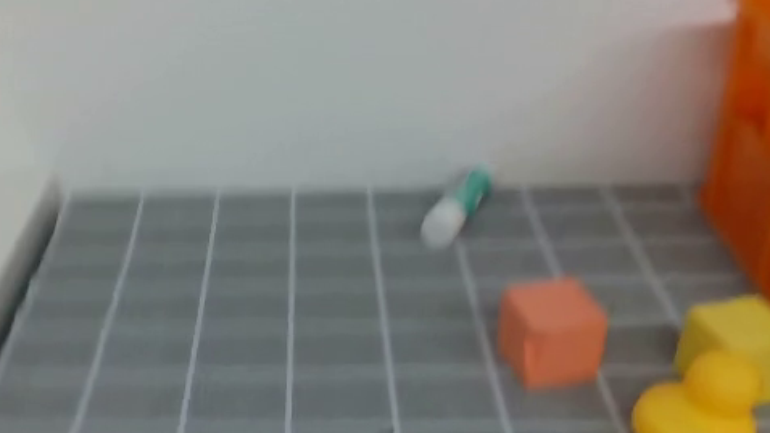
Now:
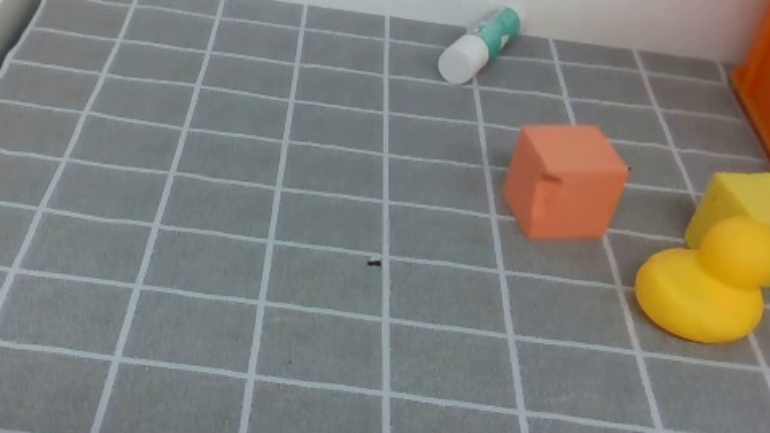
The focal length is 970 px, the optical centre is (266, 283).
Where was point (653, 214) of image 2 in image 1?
[641, 347]
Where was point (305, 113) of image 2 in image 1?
[305, 296]
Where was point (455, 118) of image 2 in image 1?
[443, 279]
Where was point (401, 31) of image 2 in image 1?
[383, 199]
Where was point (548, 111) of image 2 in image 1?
[529, 259]
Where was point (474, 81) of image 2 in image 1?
[456, 241]
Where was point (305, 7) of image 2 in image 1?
[293, 191]
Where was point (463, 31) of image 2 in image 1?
[439, 193]
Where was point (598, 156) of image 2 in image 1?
[576, 307]
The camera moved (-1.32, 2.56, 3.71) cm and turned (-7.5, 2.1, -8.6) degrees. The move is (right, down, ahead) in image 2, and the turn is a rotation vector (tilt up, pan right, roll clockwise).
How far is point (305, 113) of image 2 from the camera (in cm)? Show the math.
Match in image 1: (305, 296)
Lens distortion: small
Without the rotation = (305, 296) rotated by (7.5, -2.1, 8.6) degrees = (277, 172)
Disparity in y = 172 - 113 = 59 px
Pixels from centre = 172 - 283 = -111 px
Depth = (focal length * move down - pixels from centre * move ahead) / disparity = (970 * 2.56 - (-111) * 3.71) / 59 = (2483.2 - (-411.81)) / 59 = 2895.01 / 59 = 49.1 cm
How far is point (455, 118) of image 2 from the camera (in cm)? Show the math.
Match in image 1: (443, 279)
Lens distortion: small
Without the rotation = (443, 279) rotated by (7.5, -2.1, 8.6) degrees = (416, 176)
Disparity in y = 176 - 118 = 58 px
Pixels from centre = 176 - 283 = -107 px
Depth = (focal length * move down - pixels from centre * move ahead) / disparity = (970 * 2.56 - (-107) * 3.71) / 58 = (2483.2 - (-396.97)) / 58 = 2880.17 / 58 = 49.7 cm
